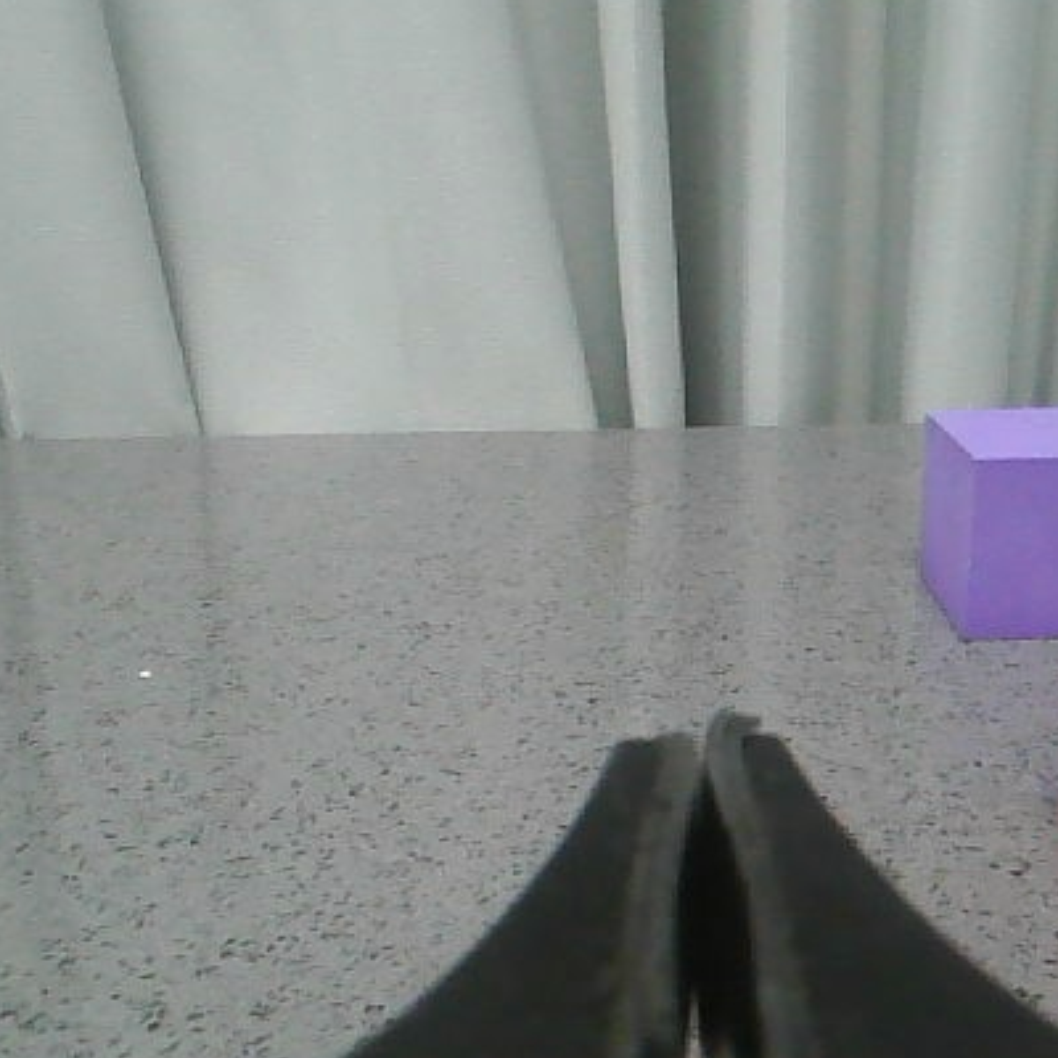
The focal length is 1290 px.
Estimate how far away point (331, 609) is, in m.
0.440
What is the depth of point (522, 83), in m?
0.603
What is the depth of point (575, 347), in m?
0.652
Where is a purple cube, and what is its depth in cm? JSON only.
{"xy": [1043, 498], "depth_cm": 39.3}
